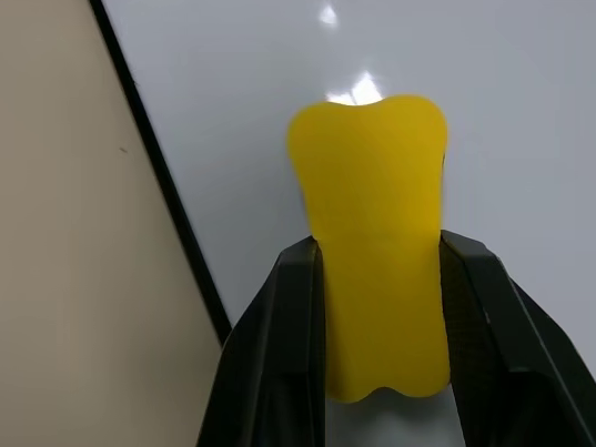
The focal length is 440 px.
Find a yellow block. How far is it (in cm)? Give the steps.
Location: (366, 162)
Opposite edges: (364, 105), (389, 386)
Size in the image = √((389 − 364)² + (386 − 105)²) = 282 px
True size ≈ 6.0 cm
Distance from the camera = focal length × true size / size in the image = 440 × 6.0 / 282 = 9.4 cm
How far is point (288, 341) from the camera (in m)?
0.066
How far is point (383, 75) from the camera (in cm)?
12.2
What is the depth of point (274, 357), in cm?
6.4
